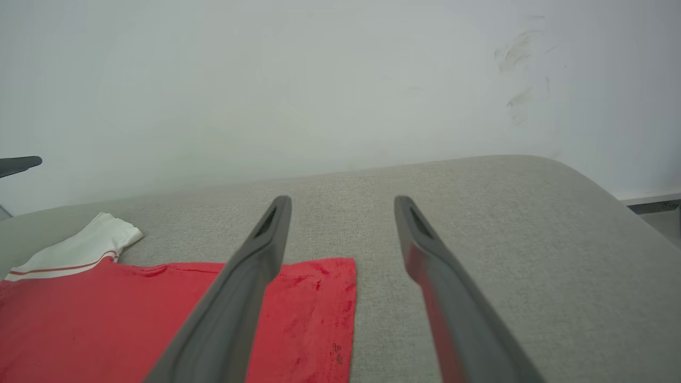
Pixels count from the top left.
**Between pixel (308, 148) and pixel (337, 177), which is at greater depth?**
pixel (308, 148)

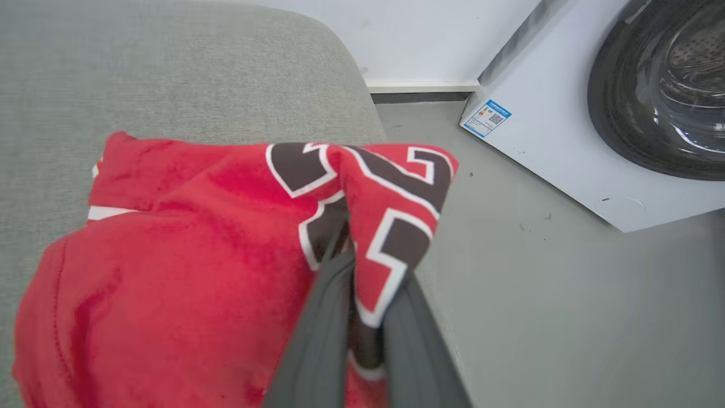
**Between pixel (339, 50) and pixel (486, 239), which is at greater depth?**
pixel (486, 239)

